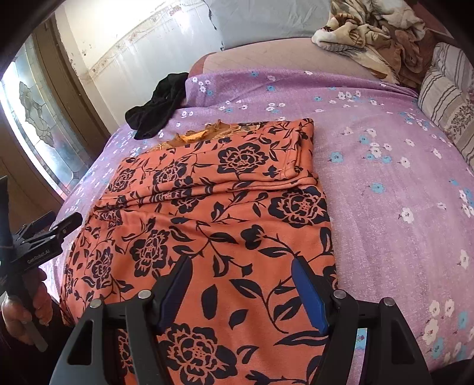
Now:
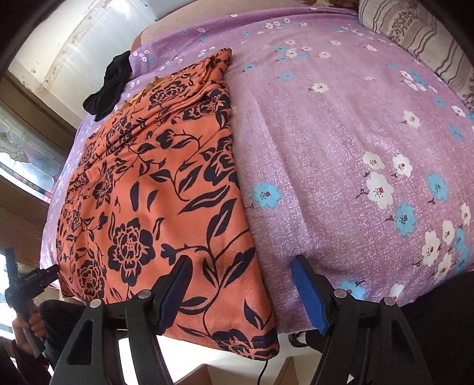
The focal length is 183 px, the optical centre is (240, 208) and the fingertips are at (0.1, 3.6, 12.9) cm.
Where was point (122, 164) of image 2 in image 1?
[183, 241]
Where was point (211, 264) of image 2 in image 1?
out of view
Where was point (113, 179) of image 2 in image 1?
[167, 255]
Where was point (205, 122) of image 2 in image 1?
[305, 235]
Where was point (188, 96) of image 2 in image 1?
[275, 179]
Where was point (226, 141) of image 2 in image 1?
[333, 276]
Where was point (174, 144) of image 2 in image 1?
[262, 247]
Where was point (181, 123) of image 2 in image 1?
[273, 221]
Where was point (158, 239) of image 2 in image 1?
[246, 363]
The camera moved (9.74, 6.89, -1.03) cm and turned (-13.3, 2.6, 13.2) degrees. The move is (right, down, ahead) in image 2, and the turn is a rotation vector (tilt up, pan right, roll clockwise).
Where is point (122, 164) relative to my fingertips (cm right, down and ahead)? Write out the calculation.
Same point in image 1: (183, 241)
Lens distortion: too large to triangulate
Depth by eye ≈ 21.5 cm
Right of the camera ≈ -16.8 cm
Down from the camera ≈ -6.3 cm
Offset = (right, down, depth) − fingertips = (-16.8, -6.3, 21.5) − (0.1, 3.6, 12.9) = (-16.9, -9.9, 8.6) cm
Between the fingers? no
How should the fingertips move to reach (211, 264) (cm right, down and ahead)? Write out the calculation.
Same point in image 1: out of view, so can't triangulate
Depth by eye ≈ 12.5 cm
Right of the camera ≈ -2.1 cm
Down from the camera ≈ 4.0 cm
Offset = (right, down, depth) − fingertips = (-2.1, 4.0, 12.5) − (0.1, 3.6, 12.9) = (-2.2, 0.4, -0.4) cm
Between the fingers? maybe
